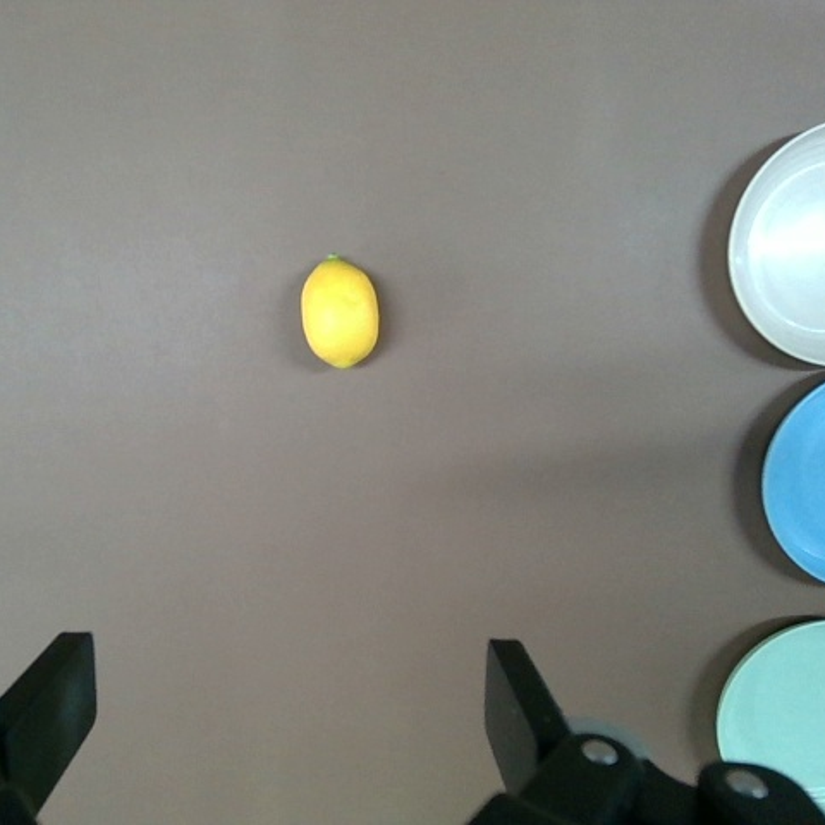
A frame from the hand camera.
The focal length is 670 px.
1. How far am I from the lemon at (x=337, y=293), measured at the fingertips?
A: 27 centimetres
B: 19 centimetres
C: 40 centimetres
D: 13 centimetres
C
